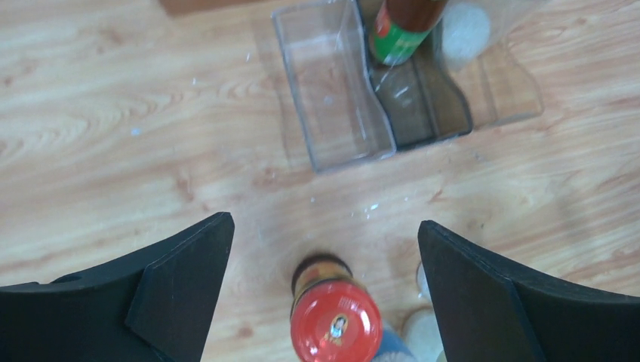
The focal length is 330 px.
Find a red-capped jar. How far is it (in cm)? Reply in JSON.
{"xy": [336, 320], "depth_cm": 22.7}
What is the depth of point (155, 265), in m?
0.086
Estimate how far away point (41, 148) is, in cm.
33.8
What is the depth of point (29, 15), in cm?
34.0
